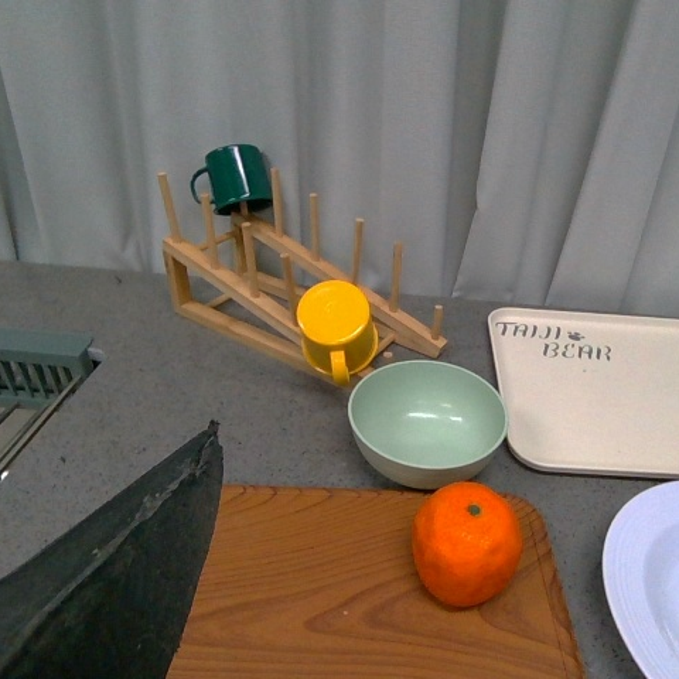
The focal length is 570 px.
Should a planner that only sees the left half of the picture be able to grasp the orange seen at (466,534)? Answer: no
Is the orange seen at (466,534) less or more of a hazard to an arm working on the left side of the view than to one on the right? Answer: less
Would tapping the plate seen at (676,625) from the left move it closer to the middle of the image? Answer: no
